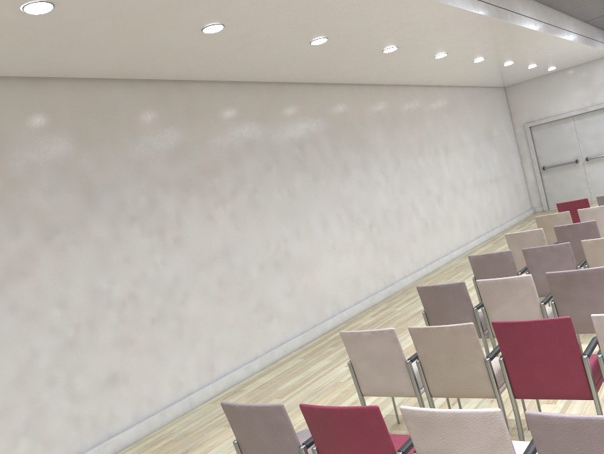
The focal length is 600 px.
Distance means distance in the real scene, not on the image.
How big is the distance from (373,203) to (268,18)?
4998 mm

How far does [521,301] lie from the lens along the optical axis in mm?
4736

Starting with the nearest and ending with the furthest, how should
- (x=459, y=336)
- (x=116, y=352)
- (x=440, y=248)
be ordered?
1. (x=459, y=336)
2. (x=116, y=352)
3. (x=440, y=248)

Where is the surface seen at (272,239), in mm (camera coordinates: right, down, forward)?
(-383, 166, 7805)

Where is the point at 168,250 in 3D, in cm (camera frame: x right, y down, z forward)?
(-143, 25, 644)

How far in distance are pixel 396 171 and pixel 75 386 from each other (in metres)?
6.96

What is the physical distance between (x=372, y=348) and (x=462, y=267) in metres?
7.10

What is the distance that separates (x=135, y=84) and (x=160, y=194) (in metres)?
1.21

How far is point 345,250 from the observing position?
29.8 feet

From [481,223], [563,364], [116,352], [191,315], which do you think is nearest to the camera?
[563,364]

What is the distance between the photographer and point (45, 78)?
18.4 feet

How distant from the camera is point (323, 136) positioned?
29.9 ft

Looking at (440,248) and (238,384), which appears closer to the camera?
(238,384)

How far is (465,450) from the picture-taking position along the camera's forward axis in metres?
2.49

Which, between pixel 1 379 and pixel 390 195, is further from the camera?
pixel 390 195

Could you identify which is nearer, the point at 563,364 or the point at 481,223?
the point at 563,364

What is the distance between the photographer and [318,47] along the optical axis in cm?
692

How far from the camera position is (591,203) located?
15530 mm

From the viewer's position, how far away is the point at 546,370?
3.49 meters

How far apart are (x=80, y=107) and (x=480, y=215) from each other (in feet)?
32.3

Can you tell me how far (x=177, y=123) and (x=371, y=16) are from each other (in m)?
2.43

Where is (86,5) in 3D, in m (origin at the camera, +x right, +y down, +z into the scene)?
(-1.49, -1.53, 4.15)

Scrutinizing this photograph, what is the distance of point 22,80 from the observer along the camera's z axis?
5.44 m
